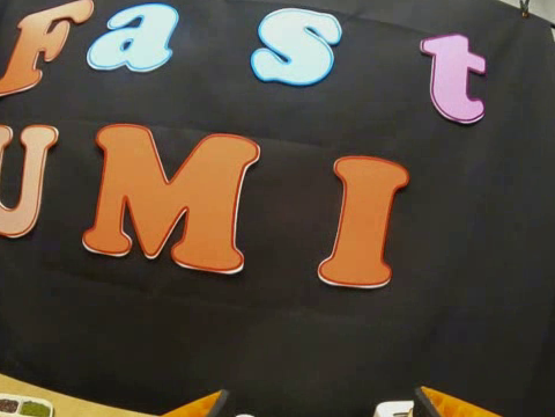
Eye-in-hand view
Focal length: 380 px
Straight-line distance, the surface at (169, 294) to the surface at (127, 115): 456 mm.
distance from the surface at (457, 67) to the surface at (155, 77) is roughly 740 mm
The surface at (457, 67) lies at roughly 809 mm from the camera.
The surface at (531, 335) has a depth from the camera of 742 mm.
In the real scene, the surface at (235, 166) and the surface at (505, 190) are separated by 654 mm, point to point.
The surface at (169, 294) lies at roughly 753 mm from the camera.
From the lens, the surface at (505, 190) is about 792 mm away.
